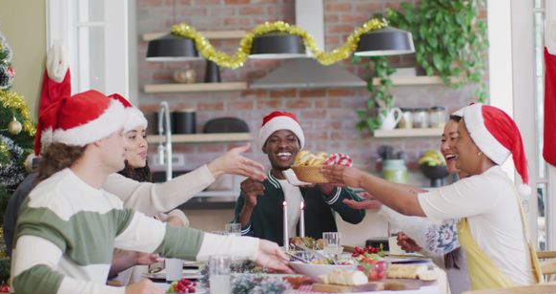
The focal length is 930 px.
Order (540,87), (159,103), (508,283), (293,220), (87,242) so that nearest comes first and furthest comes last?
(87,242), (508,283), (293,220), (540,87), (159,103)

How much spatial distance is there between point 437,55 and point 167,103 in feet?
7.41

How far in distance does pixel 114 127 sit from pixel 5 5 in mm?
2292

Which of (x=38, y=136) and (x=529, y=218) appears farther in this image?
(x=529, y=218)

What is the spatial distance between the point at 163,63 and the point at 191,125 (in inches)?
24.0

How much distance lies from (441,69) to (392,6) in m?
0.68

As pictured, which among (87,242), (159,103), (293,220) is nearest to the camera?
(87,242)

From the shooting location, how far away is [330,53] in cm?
657

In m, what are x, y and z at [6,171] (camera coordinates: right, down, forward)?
(-1.25, 0.11, 4.25)

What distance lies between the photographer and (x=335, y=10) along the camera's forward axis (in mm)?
7668

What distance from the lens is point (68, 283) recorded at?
2228mm

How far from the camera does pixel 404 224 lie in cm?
339

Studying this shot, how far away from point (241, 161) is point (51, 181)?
2.97 feet

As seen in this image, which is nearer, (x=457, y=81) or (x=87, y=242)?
(x=87, y=242)

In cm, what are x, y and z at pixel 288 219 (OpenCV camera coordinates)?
(5, 31, 404)

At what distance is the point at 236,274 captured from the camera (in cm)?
281

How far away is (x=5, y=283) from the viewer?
4.16 meters

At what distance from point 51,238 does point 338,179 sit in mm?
1375

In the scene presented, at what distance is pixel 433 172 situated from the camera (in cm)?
738

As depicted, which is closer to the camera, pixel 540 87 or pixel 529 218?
pixel 529 218

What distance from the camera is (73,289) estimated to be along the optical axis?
2.22 meters

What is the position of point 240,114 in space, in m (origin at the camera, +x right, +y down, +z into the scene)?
(-0.31, -0.28, 7.80)

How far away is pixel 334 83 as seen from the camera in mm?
7313
